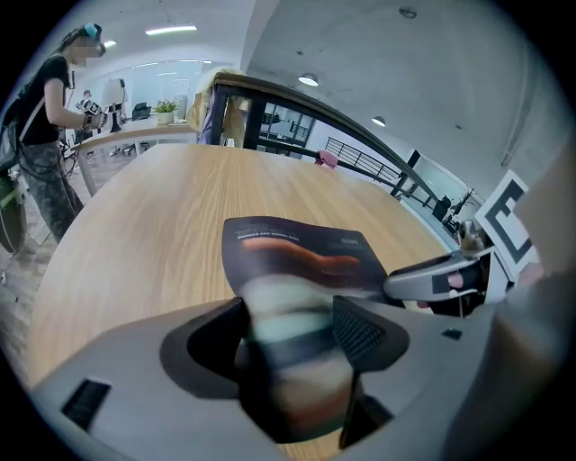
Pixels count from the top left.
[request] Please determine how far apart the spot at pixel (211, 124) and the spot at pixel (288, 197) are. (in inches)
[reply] 19.1
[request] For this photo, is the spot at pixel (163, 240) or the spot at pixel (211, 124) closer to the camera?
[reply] spot at pixel (163, 240)
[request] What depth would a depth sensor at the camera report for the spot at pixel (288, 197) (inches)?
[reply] 9.9
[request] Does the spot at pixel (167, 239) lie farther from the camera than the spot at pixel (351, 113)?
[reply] no
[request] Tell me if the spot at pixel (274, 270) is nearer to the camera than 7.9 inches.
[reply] yes
